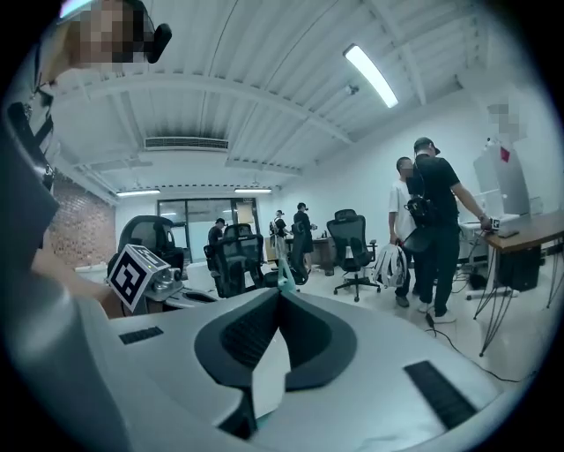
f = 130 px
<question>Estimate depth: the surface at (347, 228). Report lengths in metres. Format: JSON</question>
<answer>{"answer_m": 1.6}</answer>
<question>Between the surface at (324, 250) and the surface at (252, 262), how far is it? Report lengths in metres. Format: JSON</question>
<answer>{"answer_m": 2.1}</answer>
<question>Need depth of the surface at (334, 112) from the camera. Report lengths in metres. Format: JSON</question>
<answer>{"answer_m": 1.8}</answer>
